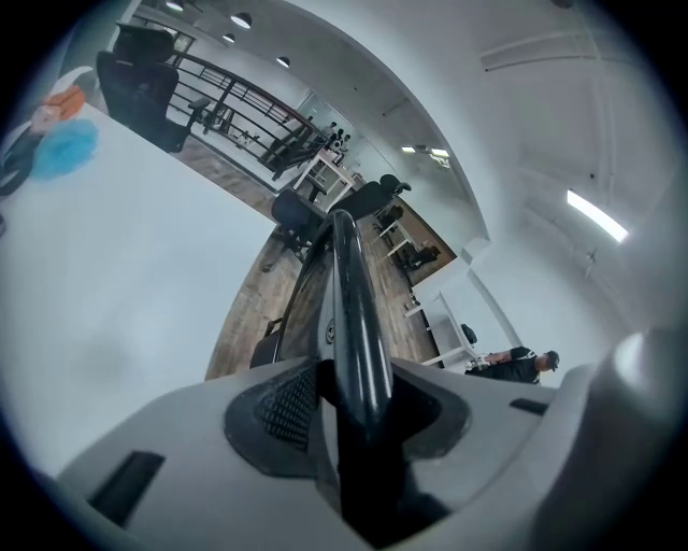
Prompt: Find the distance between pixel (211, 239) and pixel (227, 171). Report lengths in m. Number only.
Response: 2.22

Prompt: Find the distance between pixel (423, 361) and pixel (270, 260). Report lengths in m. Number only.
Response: 2.60

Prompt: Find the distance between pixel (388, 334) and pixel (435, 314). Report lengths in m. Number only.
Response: 1.88

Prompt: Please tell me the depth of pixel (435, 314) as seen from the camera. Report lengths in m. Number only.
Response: 3.26

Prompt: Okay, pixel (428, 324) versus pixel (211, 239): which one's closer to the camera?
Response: pixel (211, 239)

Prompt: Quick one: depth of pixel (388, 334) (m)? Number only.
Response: 2.04

